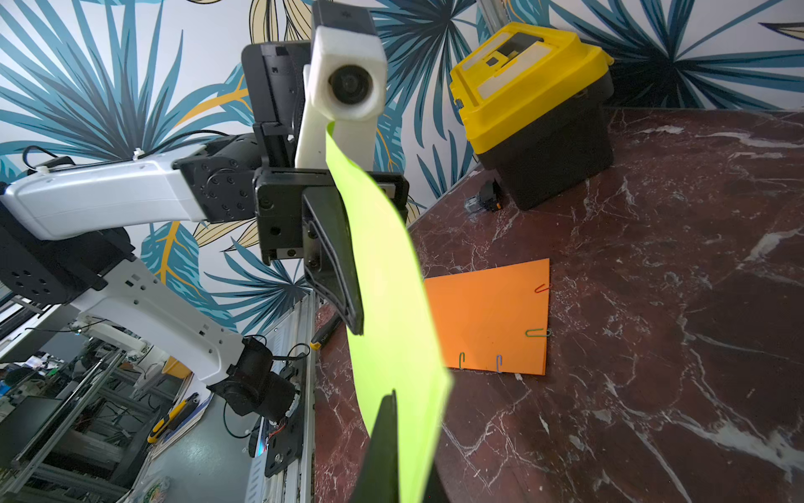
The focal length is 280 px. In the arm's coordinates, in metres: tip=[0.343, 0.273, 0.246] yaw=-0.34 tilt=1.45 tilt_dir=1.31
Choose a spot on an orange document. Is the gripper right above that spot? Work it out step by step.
Orange document: pixel (487, 306)
Going straight down, the gripper lands: below the image
Offset right in the image ≈ 0.000 m
Offset up in the image ≈ 0.230 m
Image right, in the arm's axes = (cos(yaw), sin(yaw)) = (cos(-0.34), sin(-0.34)) = (0.943, -0.333)
Image up, in the arm's axes = (-sin(yaw), cos(yaw)) = (0.333, 0.943)
Move = offset right * image right + offset up * image up = 0.000 * (0.943, -0.333) + 0.230 * (0.333, 0.943) = (0.077, 0.217) m
Target = tip + move = (0.343, 0.273) + (0.077, 0.217) = (0.420, 0.490) m
Distance to move = sqrt(0.077^2 + 0.217^2) = 0.230 m
Lined up (within 0.02 m)? 0.230 >= 0.02, so no
